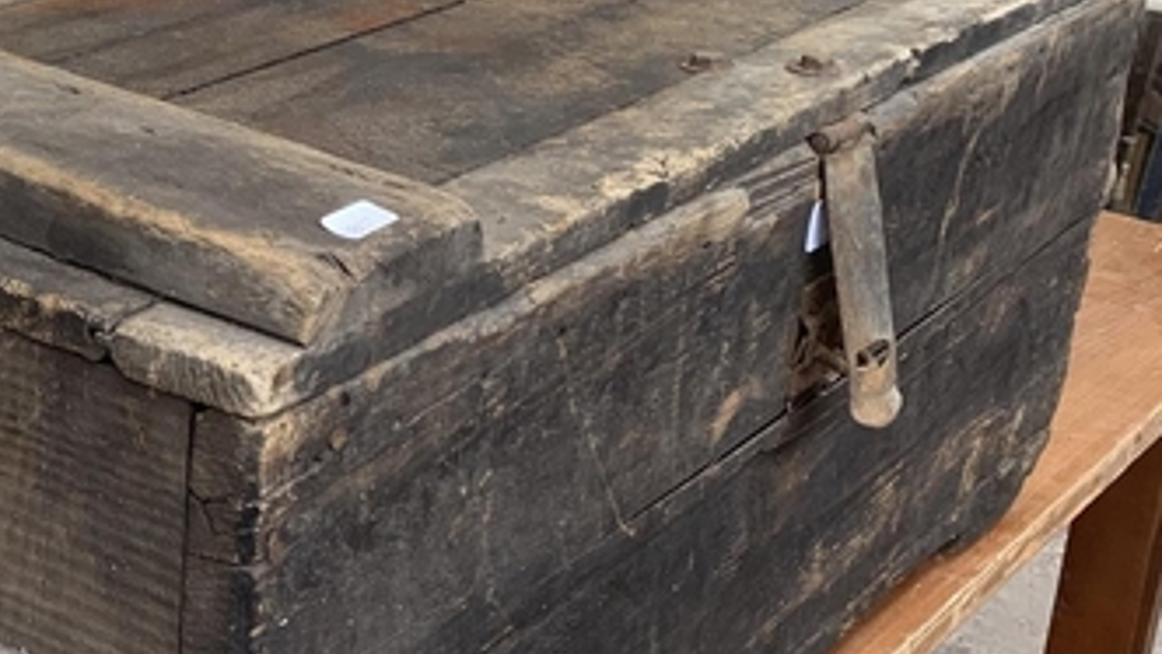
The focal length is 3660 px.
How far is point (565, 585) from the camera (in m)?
1.51
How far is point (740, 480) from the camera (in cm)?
163.0
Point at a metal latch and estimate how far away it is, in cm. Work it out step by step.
Pixel: (859, 267)
Edge pixels: (841, 120), (880, 424)
Apparent size = sqrt((880 - 841)^2 + (424 - 120)^2) = 306 px
Physical size: about 13.4 cm
Distance from the camera = focal length * physical size / apparent size = 3660 * 13.4 / 306 = 160.3 cm
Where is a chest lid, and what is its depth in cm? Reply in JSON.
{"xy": [379, 50], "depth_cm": 161.7}
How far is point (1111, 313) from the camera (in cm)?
222.7
